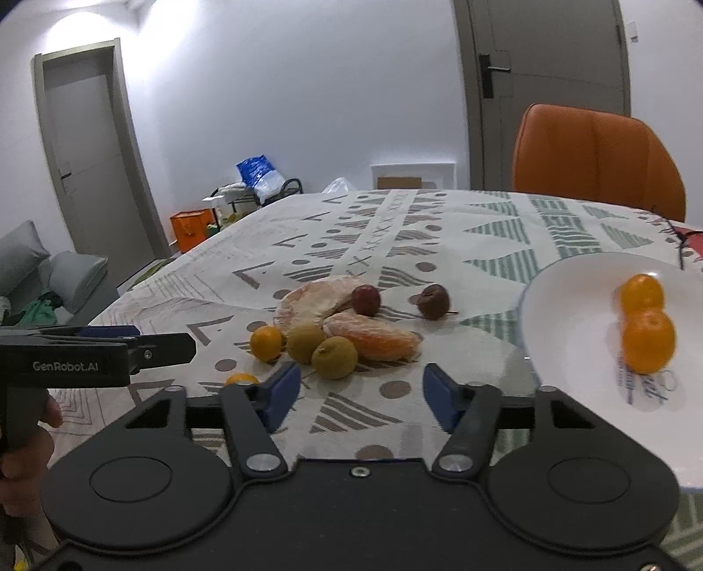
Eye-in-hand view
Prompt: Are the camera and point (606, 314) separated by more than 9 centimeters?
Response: Yes

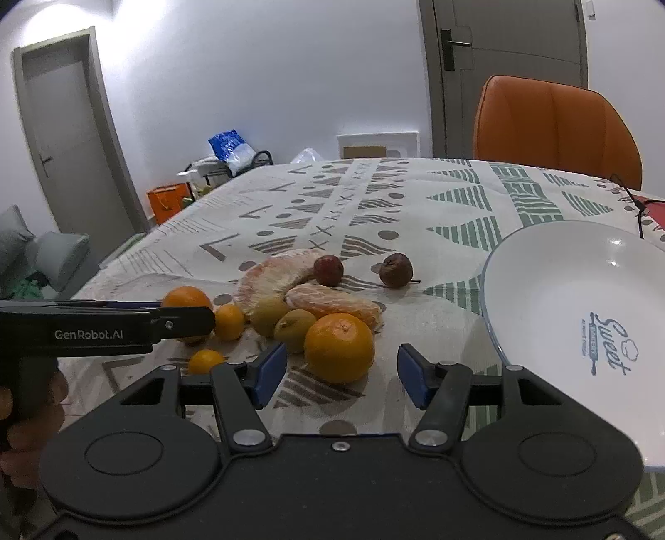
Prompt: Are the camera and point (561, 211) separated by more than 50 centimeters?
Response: No

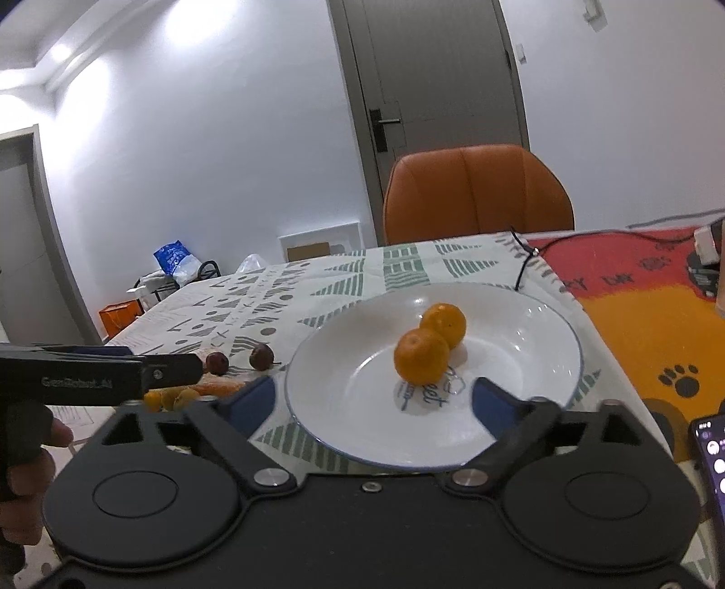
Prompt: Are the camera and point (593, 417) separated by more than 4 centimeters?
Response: Yes

